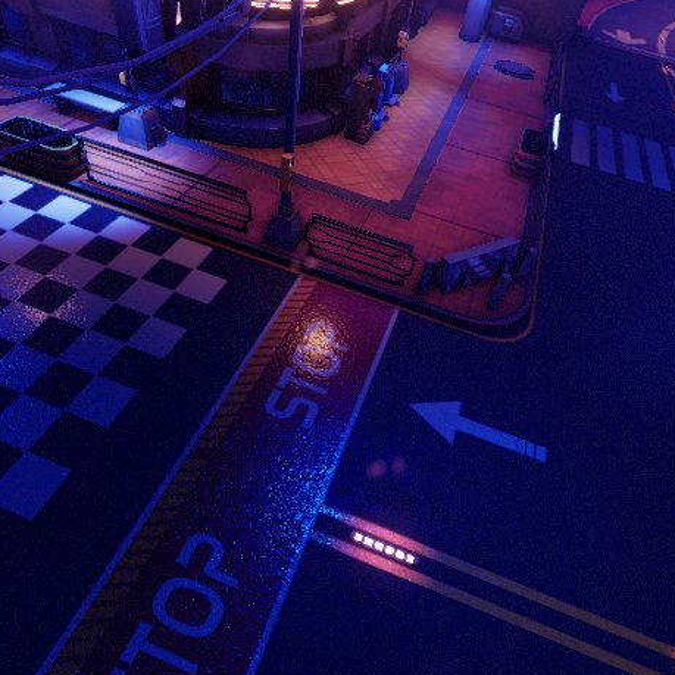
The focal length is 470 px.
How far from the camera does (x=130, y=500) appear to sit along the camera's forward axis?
308 inches

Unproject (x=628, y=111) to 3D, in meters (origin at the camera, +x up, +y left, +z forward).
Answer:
(11.09, -14.31, 23.42)

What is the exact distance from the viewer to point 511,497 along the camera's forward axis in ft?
28.8

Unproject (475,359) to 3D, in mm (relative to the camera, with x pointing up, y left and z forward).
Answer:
(-536, -3244, 11021)

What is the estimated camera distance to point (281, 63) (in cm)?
1402

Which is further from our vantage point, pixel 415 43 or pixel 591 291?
pixel 415 43

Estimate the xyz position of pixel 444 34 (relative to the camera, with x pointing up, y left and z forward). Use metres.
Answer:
(16.87, -5.99, 26.80)

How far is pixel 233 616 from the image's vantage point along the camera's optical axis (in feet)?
22.6

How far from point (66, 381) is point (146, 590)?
438 centimetres

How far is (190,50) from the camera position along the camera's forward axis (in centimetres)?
1356

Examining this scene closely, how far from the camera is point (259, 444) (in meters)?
8.81

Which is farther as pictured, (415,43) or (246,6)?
(415,43)

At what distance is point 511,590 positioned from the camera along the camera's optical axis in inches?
302

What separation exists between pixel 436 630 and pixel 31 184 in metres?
14.5

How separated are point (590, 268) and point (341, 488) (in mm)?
10543

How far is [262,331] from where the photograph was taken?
10696mm

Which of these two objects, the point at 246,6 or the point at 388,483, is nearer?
the point at 246,6

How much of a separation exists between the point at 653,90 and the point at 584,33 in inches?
288

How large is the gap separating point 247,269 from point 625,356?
977cm

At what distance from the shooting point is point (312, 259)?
1231cm

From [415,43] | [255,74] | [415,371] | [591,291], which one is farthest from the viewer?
[415,43]

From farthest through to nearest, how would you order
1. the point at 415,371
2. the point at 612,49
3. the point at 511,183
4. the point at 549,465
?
the point at 612,49 → the point at 511,183 → the point at 415,371 → the point at 549,465

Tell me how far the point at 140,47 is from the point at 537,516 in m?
9.37
